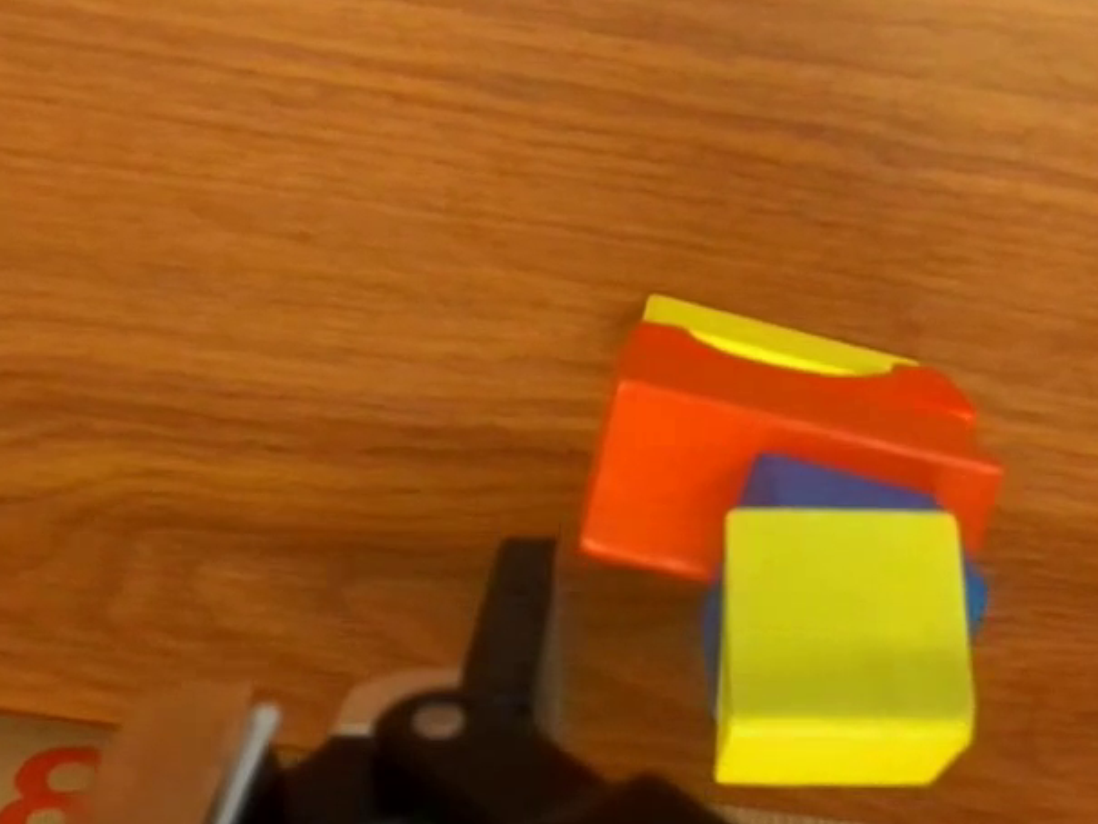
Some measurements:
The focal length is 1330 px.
[INFO] object width the yellow block seen at <844, 619>: 3 centimetres
[INFO] viewer distance to the yellow block seen at <844, 619>: 19 centimetres
